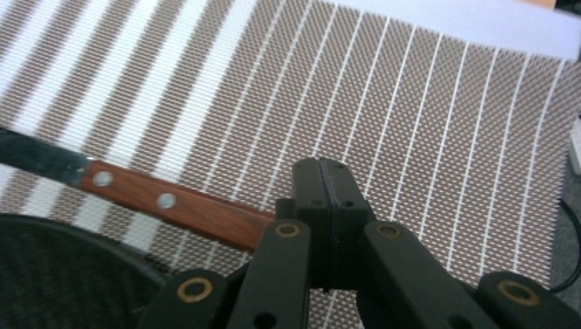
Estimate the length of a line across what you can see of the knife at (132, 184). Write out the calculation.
True size ≈ 1.4 cm
Edges: (126, 206), (137, 172)
Apparent size = √((137 − 126)² + (206 − 172)²) = 36 px
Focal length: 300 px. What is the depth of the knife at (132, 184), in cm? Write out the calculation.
Depth = focal length × true size ÷ apparent size = 300 × 1.4 ÷ 36 = 11.7 cm
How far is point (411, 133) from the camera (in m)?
0.13
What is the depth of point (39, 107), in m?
0.13
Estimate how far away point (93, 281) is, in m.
0.10
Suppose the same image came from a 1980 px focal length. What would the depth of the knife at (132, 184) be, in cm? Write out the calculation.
Depth = focal length × true size ÷ apparent size = 1980 × 1.4 ÷ 36 = 77.0 cm
